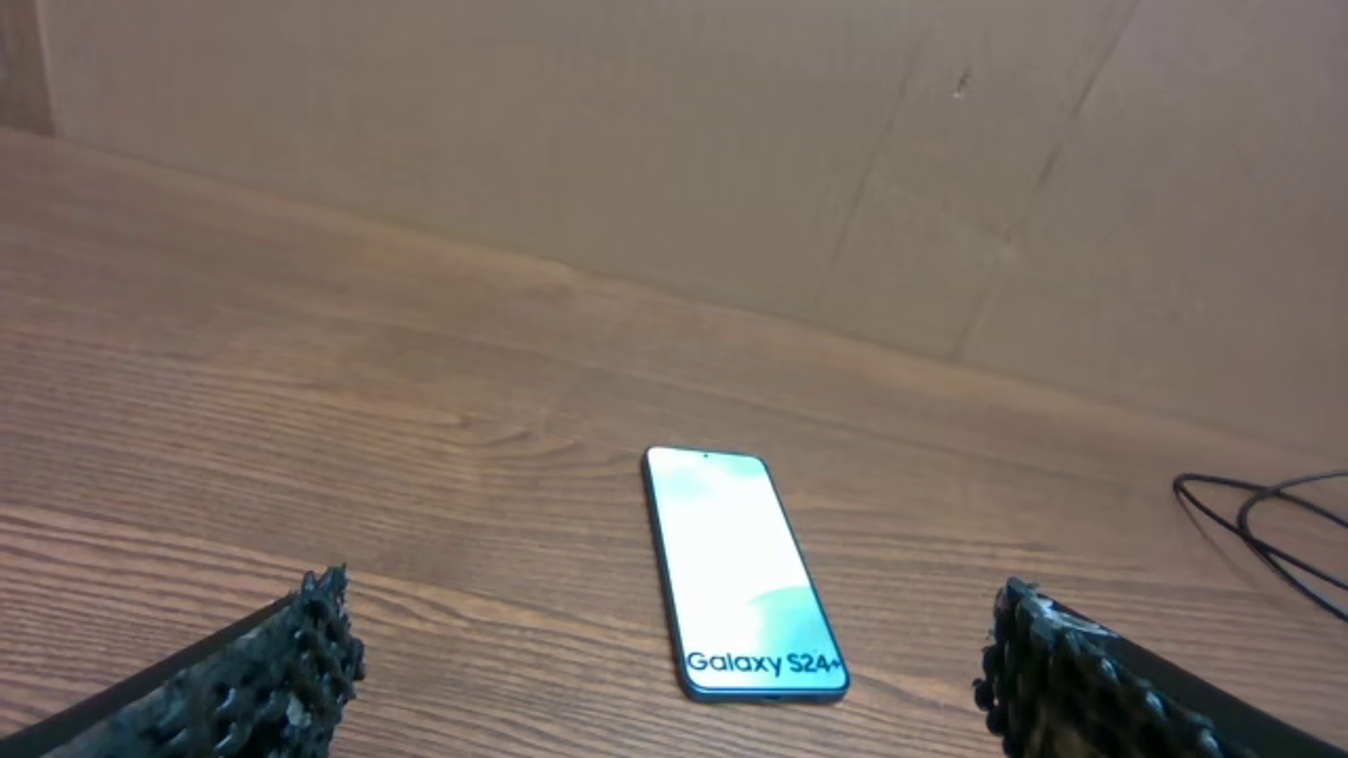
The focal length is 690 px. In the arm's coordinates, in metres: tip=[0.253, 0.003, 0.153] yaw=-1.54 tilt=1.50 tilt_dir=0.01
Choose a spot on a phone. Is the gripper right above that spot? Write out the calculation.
Phone: at (755, 643)
Where the gripper would land: below the image
Offset right in the image ~ 0.081 m
Offset up in the image ~ 0.135 m
Image right, in the arm's axes = (cos(yaw), sin(yaw)) = (cos(-1.54), sin(-1.54)) = (0.031, -1.000)
Image up, in the arm's axes = (-sin(yaw), cos(yaw)) = (1.000, 0.031)
Move = offset right * image right + offset up * image up = 0.081 * (0.031, -1.000) + 0.135 * (1.000, 0.031) = (0.138, -0.077) m
Goal = tip + move = (0.253, 0.003) + (0.138, -0.077) = (0.391, -0.074) m
Length of the move = sqrt(0.138**2 + (-0.077)**2) = 0.158 m
Lined up (within 0.02 m)? 0.158 >= 0.02, so no
